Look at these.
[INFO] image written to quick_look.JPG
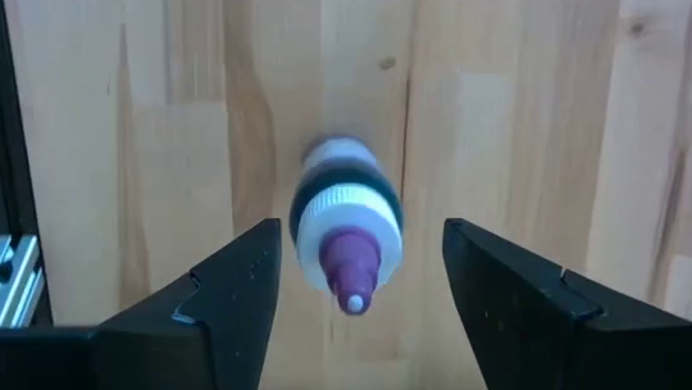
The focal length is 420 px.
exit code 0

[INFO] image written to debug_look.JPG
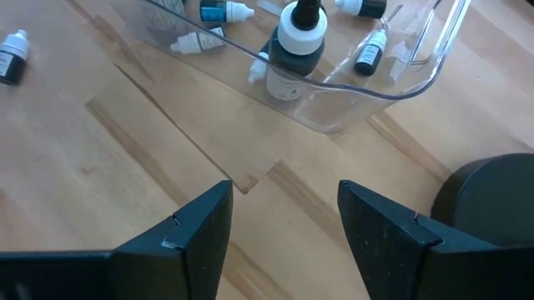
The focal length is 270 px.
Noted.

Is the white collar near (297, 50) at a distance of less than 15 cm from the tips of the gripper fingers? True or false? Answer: true
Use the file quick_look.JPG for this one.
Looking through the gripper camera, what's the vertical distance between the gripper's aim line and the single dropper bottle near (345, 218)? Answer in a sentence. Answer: That's 0.4 cm up, gripper frame.
